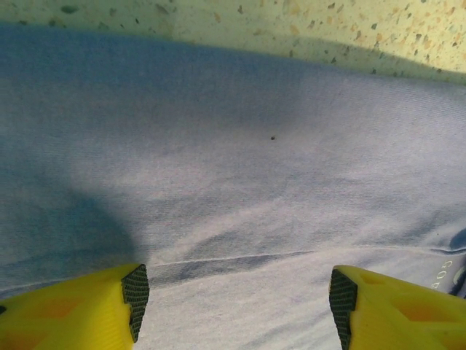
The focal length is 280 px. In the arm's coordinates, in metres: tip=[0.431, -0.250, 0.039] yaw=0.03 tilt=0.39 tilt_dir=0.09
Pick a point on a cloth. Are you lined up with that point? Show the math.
Cloth: at (240, 173)
Spot straight below the gripper: (215, 237)
Offset right in the image: about 0.010 m
Offset up in the image: about 0.027 m
Image right, in the arm's axes = (cos(yaw), sin(yaw)) = (cos(0.03), sin(0.03)) = (1.000, 0.030)
Image up, in the arm's axes = (-sin(yaw), cos(yaw)) = (-0.030, 1.000)
Move = offset right * image right + offset up * image up = 0.010 * (1.000, 0.030) + 0.027 * (-0.030, 1.000) = (0.009, 0.027) m
Target = tip + move = (0.431, -0.250) + (0.009, 0.027) = (0.440, -0.223) m
Distance to move = sqrt(0.009^2 + 0.027^2) = 0.028 m
Lined up (within 0.02 m)? 0.028 >= 0.02, so no
